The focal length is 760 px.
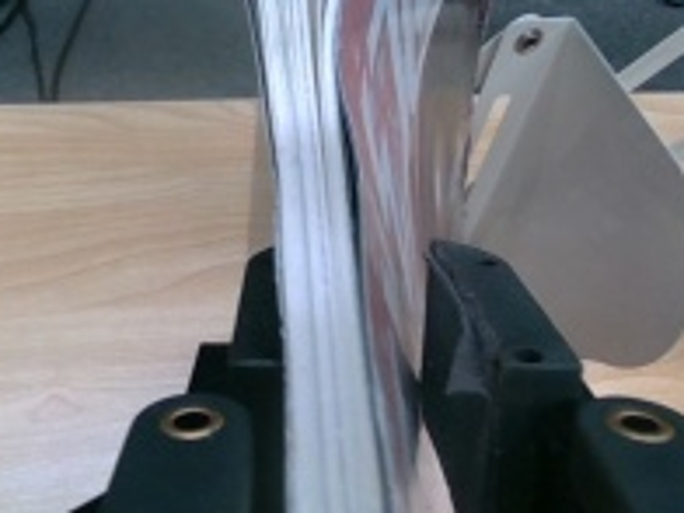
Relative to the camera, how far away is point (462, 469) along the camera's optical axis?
3.39 inches

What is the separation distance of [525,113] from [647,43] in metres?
1.443

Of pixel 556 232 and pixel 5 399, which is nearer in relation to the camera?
pixel 556 232

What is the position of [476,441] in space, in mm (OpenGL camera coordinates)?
(15, -20, -83)

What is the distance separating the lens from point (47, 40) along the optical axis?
4.342 ft

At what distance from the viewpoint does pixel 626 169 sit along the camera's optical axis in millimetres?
230

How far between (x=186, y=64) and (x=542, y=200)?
1158 millimetres

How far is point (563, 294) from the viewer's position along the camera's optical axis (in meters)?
0.275

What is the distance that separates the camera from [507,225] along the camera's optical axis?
30.4 centimetres

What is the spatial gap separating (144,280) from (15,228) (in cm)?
6.9

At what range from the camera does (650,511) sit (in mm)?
62

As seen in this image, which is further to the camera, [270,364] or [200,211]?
[200,211]

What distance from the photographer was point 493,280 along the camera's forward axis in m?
0.100

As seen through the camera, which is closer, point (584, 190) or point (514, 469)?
point (514, 469)

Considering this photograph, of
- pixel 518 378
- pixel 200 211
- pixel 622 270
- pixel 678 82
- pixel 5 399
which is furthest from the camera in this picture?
pixel 678 82

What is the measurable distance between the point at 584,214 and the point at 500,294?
17.1cm

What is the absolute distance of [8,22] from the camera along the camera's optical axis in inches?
52.59

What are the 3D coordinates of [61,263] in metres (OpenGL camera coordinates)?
(-0.131, -0.003, -0.345)

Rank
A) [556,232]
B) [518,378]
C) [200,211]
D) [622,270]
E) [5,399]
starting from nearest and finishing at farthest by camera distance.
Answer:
[518,378], [622,270], [556,232], [5,399], [200,211]

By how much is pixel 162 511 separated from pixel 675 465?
0.146 feet

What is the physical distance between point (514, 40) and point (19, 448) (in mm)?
240

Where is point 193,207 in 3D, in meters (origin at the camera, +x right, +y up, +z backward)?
(-0.074, 0.024, -0.374)

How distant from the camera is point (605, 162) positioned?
239 mm
